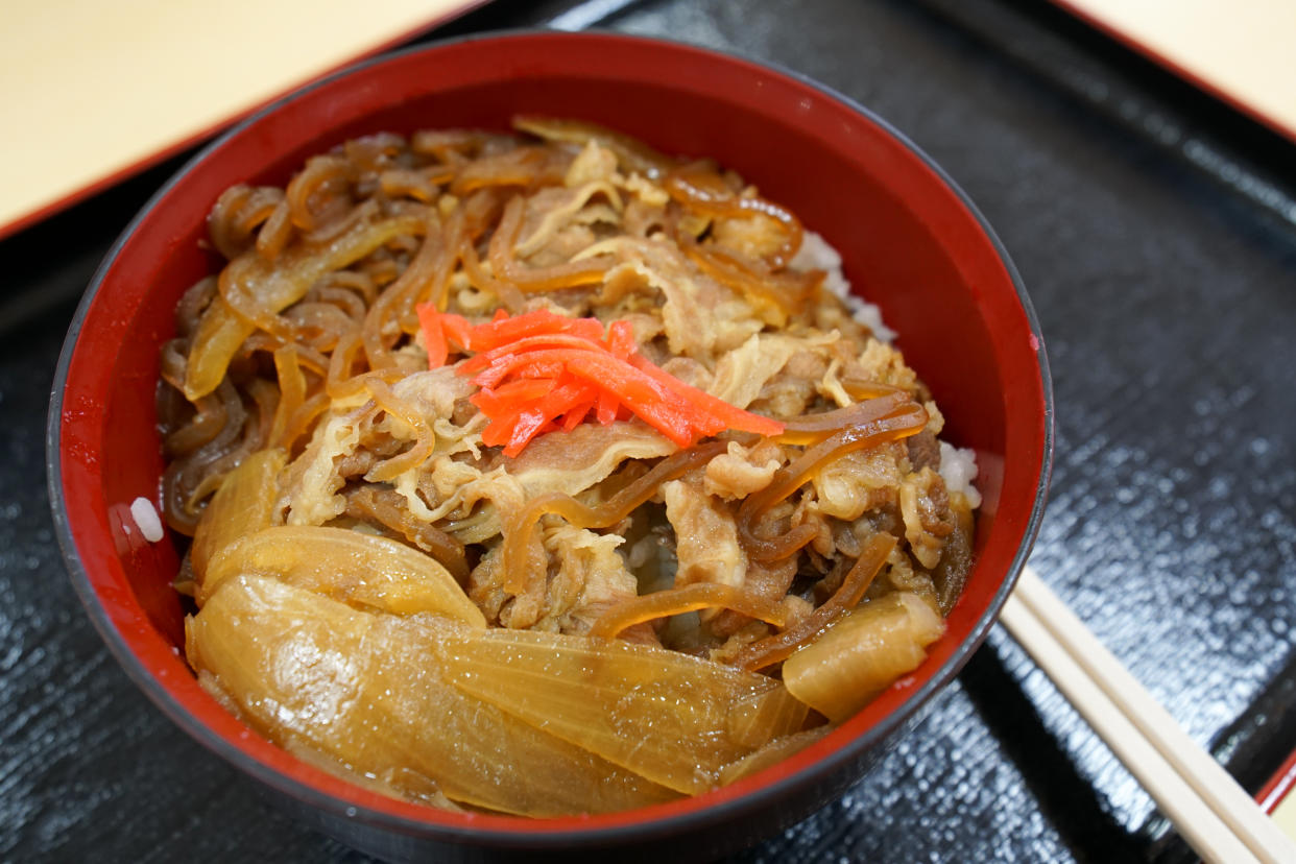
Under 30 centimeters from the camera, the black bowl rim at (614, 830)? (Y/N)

Y

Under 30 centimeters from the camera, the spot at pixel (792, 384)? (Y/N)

Y

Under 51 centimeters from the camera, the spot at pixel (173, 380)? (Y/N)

Y

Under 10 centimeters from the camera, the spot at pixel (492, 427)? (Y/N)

N

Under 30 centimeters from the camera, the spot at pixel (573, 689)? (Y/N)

Y

